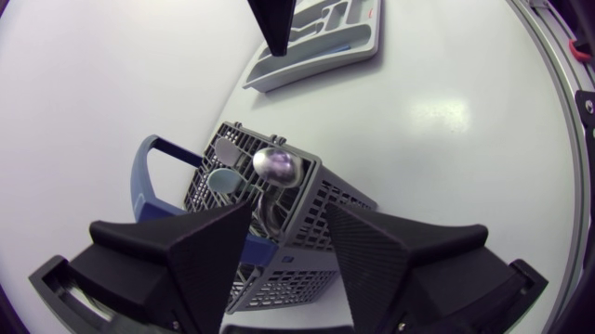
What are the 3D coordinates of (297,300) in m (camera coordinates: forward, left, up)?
(0.175, -0.008, -0.151)

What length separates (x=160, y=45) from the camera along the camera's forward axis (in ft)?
1.921

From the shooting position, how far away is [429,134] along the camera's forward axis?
19.9cm

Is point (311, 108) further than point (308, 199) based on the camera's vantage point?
Yes

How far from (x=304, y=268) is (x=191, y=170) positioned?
25.14 inches

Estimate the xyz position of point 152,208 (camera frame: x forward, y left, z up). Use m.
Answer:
(0.088, 0.069, -0.029)

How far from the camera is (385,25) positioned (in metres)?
0.325

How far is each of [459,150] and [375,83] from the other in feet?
0.551

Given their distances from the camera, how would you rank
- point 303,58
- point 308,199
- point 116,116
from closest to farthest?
point 308,199 → point 303,58 → point 116,116

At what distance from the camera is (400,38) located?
0.286 metres

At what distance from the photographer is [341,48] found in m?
0.380

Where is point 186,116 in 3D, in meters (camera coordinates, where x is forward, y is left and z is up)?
(0.671, 0.359, 0.122)

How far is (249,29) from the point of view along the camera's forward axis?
33.03 inches

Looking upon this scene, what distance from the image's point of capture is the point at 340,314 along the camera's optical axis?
175 mm

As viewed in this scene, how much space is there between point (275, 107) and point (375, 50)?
25.5 cm

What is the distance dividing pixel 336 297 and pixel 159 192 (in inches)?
25.15

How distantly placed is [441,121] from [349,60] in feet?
0.649

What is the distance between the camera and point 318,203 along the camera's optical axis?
0.150 meters

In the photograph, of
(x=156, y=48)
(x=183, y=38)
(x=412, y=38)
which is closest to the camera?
(x=412, y=38)

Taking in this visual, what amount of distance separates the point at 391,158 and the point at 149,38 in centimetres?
81.1

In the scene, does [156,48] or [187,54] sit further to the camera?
[187,54]

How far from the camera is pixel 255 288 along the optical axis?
0.129 m

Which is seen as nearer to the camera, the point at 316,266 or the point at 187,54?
the point at 316,266
